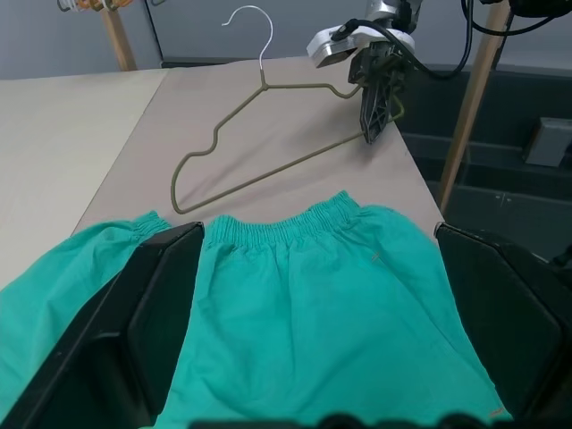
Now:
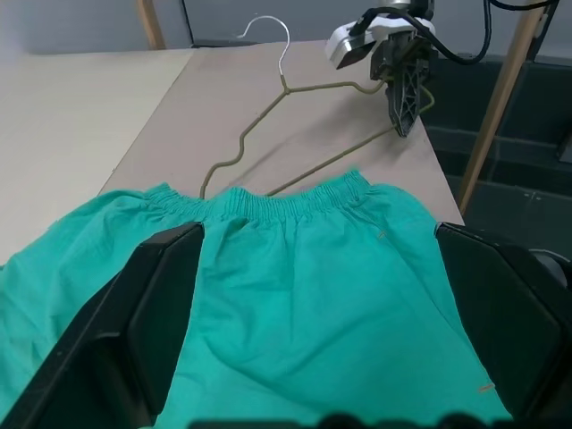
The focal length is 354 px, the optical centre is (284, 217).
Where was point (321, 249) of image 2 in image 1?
[315, 275]
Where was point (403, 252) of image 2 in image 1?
[398, 273]
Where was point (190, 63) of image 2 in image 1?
[164, 83]
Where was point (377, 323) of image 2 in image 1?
[379, 349]
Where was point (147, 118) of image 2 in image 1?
[123, 142]
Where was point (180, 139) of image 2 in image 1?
[160, 164]
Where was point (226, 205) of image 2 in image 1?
[215, 233]
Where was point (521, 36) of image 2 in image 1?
[486, 48]
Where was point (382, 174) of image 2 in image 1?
[369, 192]
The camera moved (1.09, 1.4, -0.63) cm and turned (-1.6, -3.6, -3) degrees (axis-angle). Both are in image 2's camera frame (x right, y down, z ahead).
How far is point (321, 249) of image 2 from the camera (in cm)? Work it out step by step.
In image 1: (315, 275)
Lens distortion: small
Without the rotation = (315, 275) rotated by (1.6, 3.6, 3) degrees = (335, 267)
Parallax in y = 267 − 249 = 18 px
Pixels from centre = 267 − 217 = 50 px
Depth = (focal length × move down − pixels from centre × move ahead) ÷ parallax = (354 × 1.4 − 50 × (-0.63)) ÷ 18 = (495.6 − (-31.5)) ÷ 18 = 527.1 ÷ 18 = 29.3 cm
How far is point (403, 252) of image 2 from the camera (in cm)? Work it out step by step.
In image 1: (398, 273)
Lens distortion: small
Without the rotation = (398, 273) rotated by (1.6, 3.6, 3) degrees = (420, 271)
Parallax in y = 271 − 252 = 19 px
Pixels from centre = 271 − 217 = 54 px
Depth = (focal length × move down − pixels from centre × move ahead) ÷ parallax = (354 × 1.4 − 54 × (-0.63)) ÷ 19 = (495.6 − (-34.02)) ÷ 19 = 529.62 ÷ 19 = 27.9 cm
